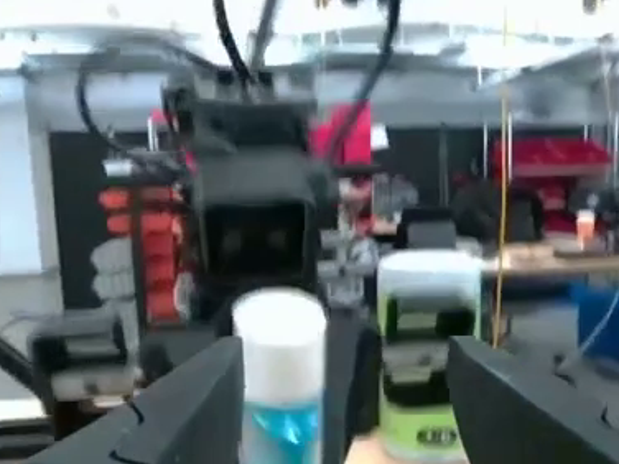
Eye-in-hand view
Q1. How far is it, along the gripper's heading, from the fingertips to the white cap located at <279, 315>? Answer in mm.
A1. Close to 24 mm.

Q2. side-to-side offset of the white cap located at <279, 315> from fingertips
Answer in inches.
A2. It's 0.6 in left.

